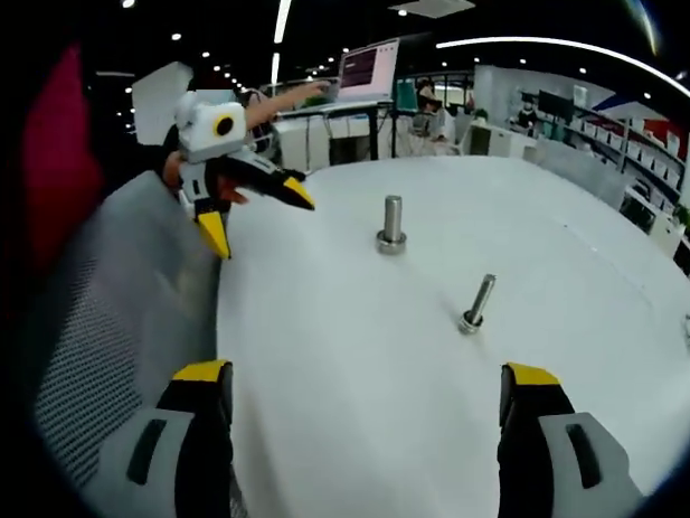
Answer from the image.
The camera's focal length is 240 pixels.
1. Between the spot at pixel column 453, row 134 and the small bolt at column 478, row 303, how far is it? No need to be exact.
254cm
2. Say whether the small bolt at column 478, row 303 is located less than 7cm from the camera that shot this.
no
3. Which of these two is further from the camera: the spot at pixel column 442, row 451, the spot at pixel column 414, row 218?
the spot at pixel column 414, row 218
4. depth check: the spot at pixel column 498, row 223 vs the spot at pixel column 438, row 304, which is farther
the spot at pixel column 498, row 223
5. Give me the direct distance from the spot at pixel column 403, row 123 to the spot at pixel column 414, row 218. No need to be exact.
192cm
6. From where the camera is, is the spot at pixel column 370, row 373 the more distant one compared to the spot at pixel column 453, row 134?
no
